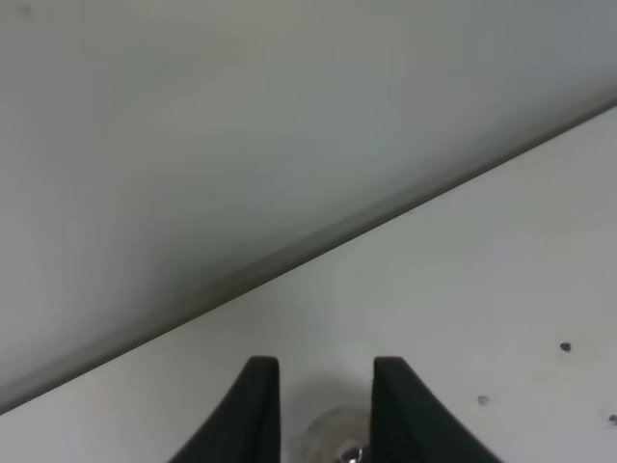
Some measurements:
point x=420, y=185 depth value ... 28 in.
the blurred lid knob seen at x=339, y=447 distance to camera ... 20 in.
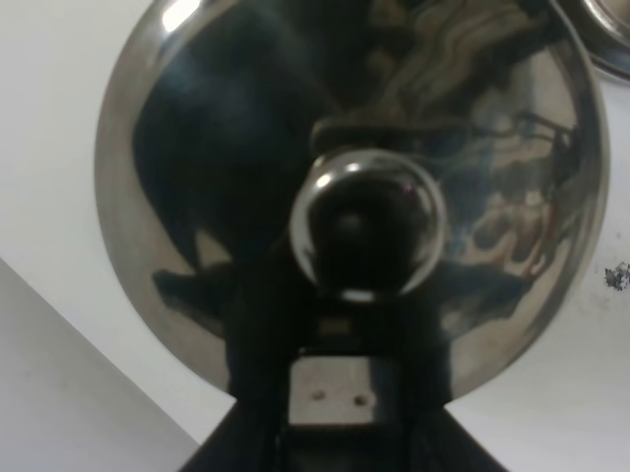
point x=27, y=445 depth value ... 16 in.
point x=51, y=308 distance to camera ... 18 in.
